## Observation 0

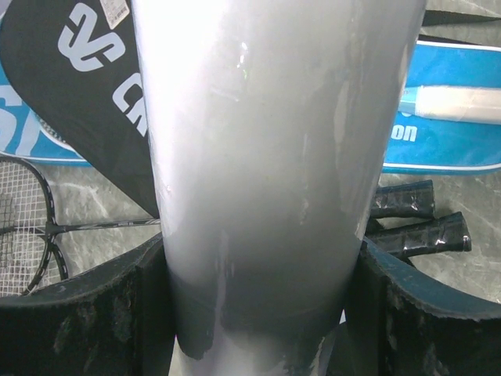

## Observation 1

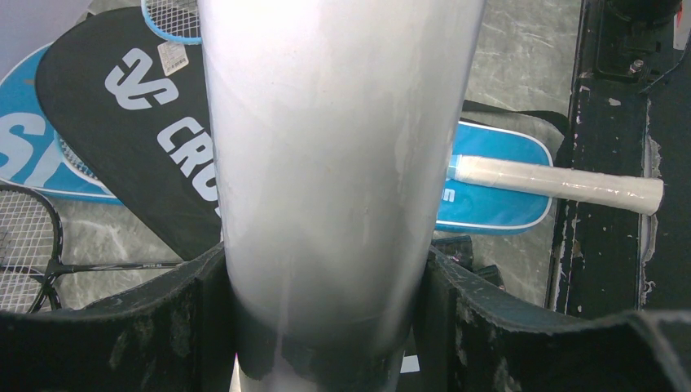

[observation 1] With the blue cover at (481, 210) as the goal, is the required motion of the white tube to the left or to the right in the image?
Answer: left
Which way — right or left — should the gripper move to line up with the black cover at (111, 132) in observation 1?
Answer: left
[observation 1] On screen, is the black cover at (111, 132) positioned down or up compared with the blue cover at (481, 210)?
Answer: up
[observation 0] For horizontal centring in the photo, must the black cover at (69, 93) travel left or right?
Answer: right
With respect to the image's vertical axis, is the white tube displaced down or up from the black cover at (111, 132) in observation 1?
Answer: down
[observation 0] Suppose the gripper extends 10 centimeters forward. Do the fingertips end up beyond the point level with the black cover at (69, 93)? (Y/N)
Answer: N
